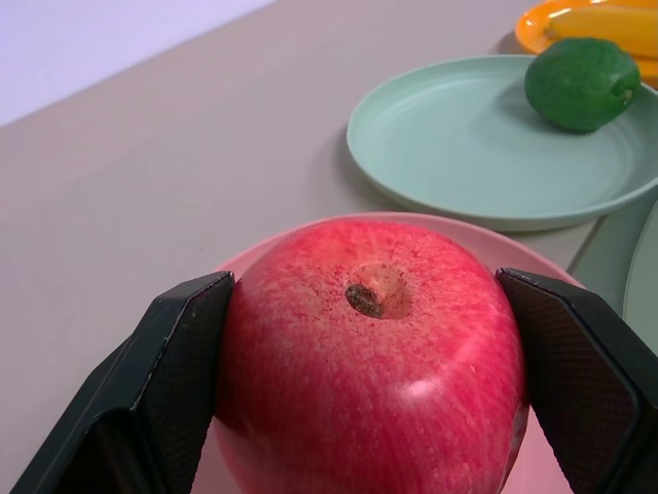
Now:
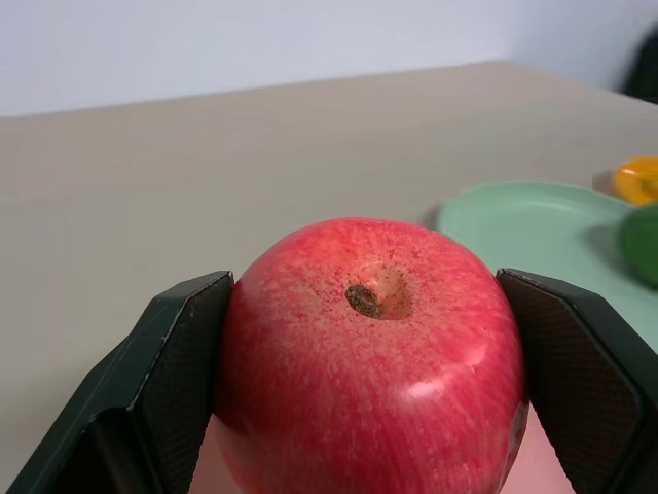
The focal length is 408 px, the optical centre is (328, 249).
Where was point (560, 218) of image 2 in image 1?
[472, 92]
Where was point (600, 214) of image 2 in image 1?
[509, 75]
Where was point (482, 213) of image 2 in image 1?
[394, 112]
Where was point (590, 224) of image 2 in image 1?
[502, 89]
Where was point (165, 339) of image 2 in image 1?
on the gripper
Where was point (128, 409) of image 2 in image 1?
on the gripper
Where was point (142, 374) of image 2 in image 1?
on the gripper
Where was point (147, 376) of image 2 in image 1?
on the gripper
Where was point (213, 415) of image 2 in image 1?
on the gripper
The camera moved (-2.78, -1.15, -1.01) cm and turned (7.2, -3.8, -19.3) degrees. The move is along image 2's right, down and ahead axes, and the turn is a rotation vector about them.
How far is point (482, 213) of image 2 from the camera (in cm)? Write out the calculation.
Same point in image 1: (394, 112)
Lens distortion: small
With the camera's turn undone = (394, 112) rotated by (-7.2, 3.8, 19.3) degrees = (452, 198)
Shift in x = 452 − 482 = -30 px
Pixels from centre = 452 − 328 = 124 px
Depth = (focal length × move right − pixels from centre × move ahead) / shift = (408 × (-2.78) − 124 × (-1.01)) / (-30) = (-1134.24 − (-125.24)) / (-30) = -1009 / (-30) = 33.6 cm
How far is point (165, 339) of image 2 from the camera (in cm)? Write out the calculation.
Same point in image 1: it moves with the camera, so can't triangulate
Depth by eye ≈ 6.6 cm
